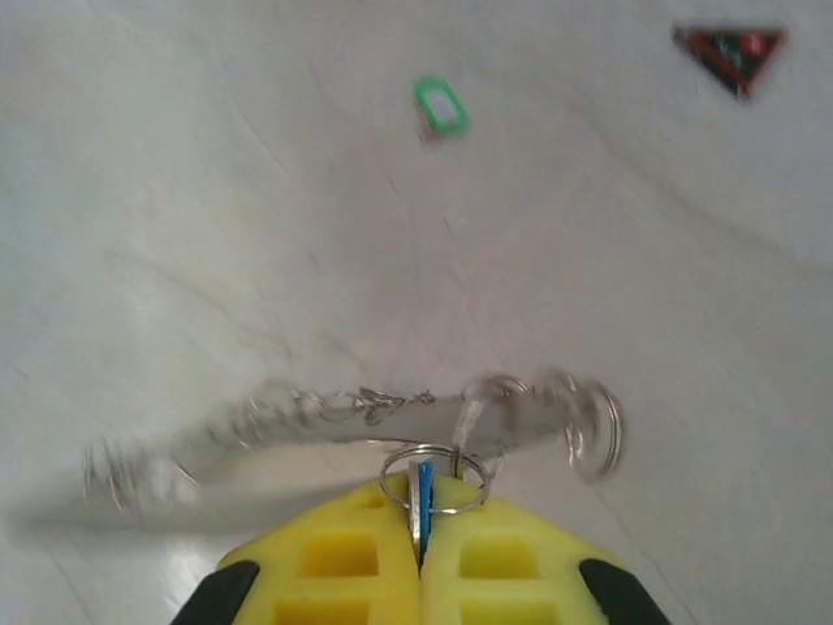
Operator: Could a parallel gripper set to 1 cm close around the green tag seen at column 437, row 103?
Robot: No.
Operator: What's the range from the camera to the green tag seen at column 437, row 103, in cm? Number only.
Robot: 30.6
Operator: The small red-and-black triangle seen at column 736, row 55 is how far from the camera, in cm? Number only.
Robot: 30.0
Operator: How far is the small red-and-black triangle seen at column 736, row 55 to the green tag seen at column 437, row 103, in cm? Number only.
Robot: 17.9
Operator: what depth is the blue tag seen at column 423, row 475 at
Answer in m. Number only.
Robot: 0.086
